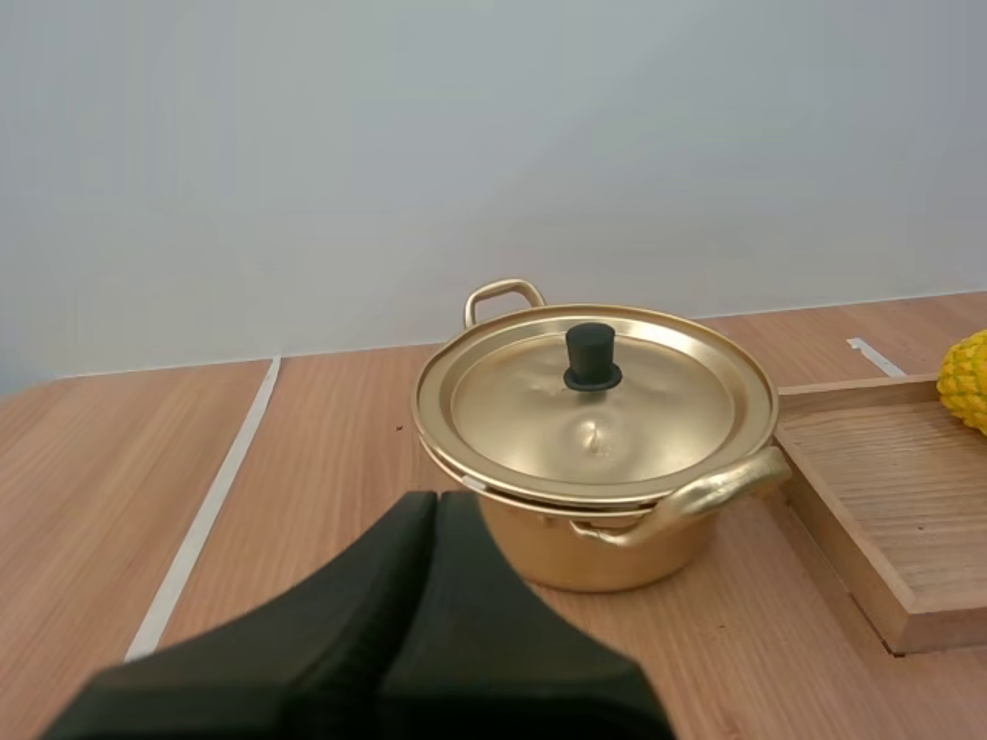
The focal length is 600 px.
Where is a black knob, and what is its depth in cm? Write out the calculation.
Pixel: (591, 370)
Opposite edges: (592, 322), (592, 390)
Size in the image = 390 - 322 = 68 px
True size: about 3.2 cm
Depth = focal length * true size / size in the image = 600 * 3.2 / 68 = 28.2 cm
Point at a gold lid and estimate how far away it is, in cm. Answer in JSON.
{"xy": [690, 409], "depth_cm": 27.0}
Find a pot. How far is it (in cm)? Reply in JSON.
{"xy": [605, 427], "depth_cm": 26.0}
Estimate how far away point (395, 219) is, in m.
0.444
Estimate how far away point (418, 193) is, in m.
0.435
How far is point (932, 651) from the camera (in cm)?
23.8
